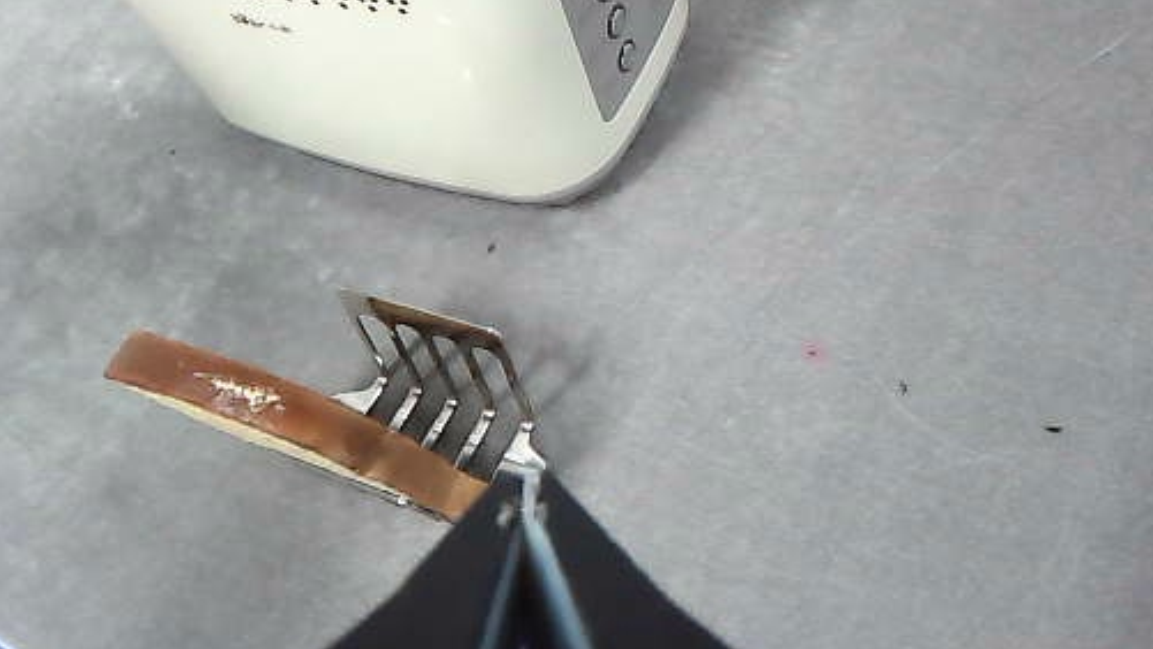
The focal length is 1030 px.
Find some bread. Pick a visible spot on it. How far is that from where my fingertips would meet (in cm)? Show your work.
Where the fingertips would meet: pixel (532, 549), depth ≈ 12.3 cm
Bread: pixel (238, 396), depth ≈ 30.7 cm
Ahead = object depth - fingertip depth = 30.7 - 12.3 = 18.4 cm
Right of the fingertips ≈ -8.6 cm
Down from the fingertips ≈ -0.1 cm
Total distance = sqrt(ahead^2 + right^2 + down^2) = sqrt(18.4^2 + (-8.6)^2 + (-0.1)^2) = 20.3 cm
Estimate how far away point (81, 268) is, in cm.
55.6
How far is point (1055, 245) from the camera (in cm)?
41.1
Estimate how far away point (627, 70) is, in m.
0.446
